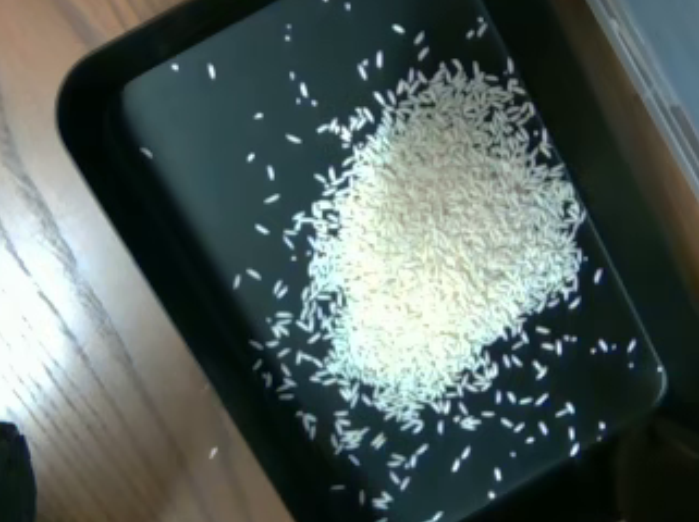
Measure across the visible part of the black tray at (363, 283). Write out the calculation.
Real size ≈ 19.8 cm
Edges: (204, 370), (615, 146)
Size in pixels = sqrt((615 - 204)^2 + (370 - 146)^2) = 468 px
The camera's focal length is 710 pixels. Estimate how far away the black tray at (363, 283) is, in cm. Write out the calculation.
Distance from the camera = focal length * real size / size in pixels = 710 * 19.8 / 468 = 30.0 cm
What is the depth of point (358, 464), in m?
0.323
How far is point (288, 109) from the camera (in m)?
0.302
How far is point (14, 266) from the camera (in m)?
0.302
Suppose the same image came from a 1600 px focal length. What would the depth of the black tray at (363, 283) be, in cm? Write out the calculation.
Distance from the camera = focal length * real size / size in pixels = 1600 * 19.8 / 468 = 67.7 cm
